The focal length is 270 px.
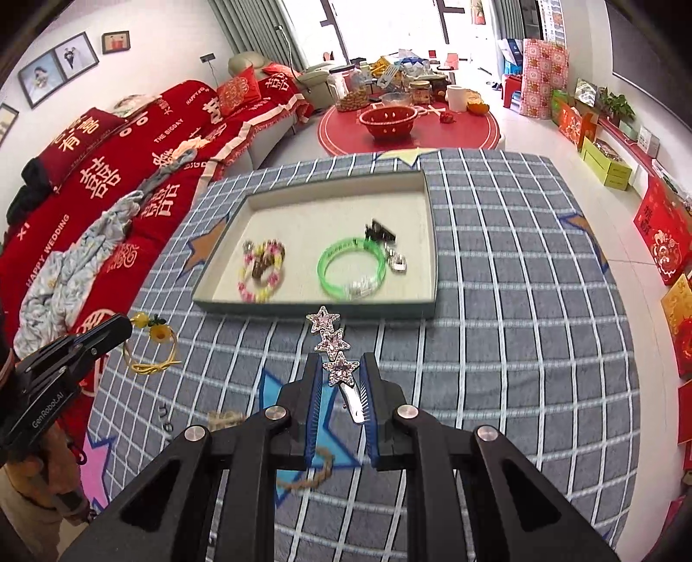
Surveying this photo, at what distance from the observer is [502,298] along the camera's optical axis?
0.755 ft

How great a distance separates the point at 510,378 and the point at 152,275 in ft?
1.92

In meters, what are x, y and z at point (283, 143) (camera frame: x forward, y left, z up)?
(1.943, 0.461, 1.279)

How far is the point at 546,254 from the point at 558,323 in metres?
0.09

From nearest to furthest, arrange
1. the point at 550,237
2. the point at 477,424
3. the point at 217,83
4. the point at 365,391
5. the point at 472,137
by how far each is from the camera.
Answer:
the point at 365,391 → the point at 477,424 → the point at 550,237 → the point at 472,137 → the point at 217,83

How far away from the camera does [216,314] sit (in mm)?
322

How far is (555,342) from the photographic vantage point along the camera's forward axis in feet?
0.62

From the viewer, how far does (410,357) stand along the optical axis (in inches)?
8.95

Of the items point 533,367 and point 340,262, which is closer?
point 533,367

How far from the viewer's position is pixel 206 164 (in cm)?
107.1

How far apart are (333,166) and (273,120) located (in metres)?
1.49

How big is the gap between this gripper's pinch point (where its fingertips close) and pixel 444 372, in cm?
12.5

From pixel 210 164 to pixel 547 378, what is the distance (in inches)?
55.51

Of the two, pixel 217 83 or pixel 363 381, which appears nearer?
pixel 363 381

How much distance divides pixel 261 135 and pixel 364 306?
1.67 meters

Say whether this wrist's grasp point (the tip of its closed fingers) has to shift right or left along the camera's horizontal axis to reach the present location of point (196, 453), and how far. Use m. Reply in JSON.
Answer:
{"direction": "left", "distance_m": 0.041}

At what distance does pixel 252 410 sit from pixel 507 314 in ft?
0.87

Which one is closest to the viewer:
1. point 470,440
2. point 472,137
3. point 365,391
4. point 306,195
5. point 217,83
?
point 470,440

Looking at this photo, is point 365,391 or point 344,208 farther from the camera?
point 344,208

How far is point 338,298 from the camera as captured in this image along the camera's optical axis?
0.920 feet

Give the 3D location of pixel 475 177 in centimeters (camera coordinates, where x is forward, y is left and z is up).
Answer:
(33.7, -20.7, 18.0)

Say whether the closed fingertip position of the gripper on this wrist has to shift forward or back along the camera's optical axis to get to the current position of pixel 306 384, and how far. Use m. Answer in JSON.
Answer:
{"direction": "back", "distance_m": 0.032}

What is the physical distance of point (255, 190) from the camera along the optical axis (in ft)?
1.59

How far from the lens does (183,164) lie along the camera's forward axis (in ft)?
3.50

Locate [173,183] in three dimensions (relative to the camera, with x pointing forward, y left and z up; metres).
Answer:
(0.984, 0.770, 0.519)

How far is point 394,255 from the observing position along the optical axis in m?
0.29

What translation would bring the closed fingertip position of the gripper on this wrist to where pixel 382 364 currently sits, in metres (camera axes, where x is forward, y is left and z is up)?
(0.102, -0.038, -0.025)
